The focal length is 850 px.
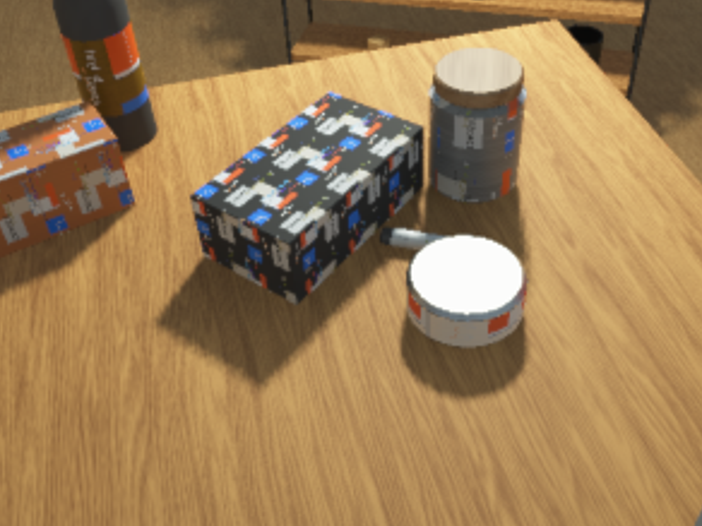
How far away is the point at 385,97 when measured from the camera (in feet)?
2.731

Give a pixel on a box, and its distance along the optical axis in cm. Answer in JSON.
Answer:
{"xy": [42, 178], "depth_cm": 66.7}

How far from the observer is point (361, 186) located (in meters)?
0.641

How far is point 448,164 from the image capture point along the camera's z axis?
26.94 inches

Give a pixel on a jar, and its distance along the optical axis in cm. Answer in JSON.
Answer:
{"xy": [474, 123], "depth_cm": 64.8}

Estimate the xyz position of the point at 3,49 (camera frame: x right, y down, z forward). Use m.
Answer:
(-0.958, -0.591, 2.325)

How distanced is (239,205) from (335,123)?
122mm

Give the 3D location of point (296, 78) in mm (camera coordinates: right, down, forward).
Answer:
(-56, -190, 867)

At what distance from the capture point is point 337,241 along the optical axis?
64.4 cm

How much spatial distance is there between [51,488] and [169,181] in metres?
0.310

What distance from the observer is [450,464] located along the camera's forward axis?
1.731 feet

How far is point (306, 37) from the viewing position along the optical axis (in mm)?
1934

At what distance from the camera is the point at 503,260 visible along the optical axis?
1.990ft

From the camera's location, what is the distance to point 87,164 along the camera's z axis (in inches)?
26.82

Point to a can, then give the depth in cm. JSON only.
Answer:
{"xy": [465, 291], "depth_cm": 58.6}
